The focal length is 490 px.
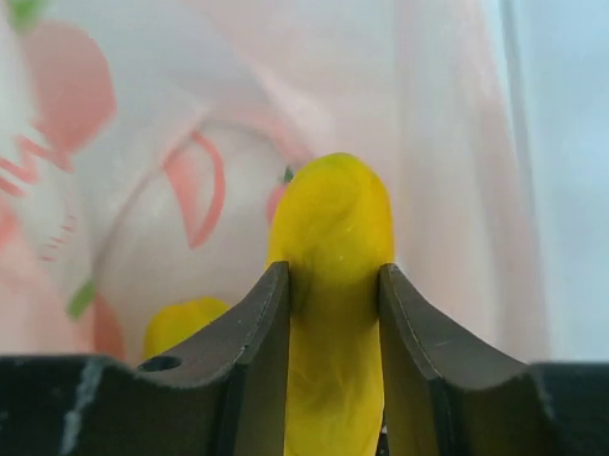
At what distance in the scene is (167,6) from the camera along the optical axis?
0.976 ft

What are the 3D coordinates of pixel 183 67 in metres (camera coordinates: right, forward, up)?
(-0.074, 0.299, 0.098)

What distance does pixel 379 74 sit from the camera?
0.36 metres

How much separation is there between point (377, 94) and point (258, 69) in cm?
9.4

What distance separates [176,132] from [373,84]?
0.15m

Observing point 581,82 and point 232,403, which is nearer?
point 232,403

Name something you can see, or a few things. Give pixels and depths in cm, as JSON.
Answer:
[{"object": "yellow fruit", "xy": [332, 204], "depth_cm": 14.1}]

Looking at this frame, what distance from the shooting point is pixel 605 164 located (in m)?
0.37

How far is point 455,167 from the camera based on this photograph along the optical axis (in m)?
0.39

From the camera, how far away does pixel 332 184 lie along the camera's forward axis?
144mm

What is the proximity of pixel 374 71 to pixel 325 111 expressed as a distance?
0.06m

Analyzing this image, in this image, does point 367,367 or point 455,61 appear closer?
point 367,367

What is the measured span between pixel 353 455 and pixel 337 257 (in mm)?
58

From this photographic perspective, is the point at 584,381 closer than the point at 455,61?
Yes

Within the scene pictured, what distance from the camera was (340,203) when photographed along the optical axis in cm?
14.1

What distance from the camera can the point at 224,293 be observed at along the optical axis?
0.986 ft

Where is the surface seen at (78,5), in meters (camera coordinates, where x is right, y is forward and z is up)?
(-0.126, 0.276, 0.125)

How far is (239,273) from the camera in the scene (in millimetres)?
306
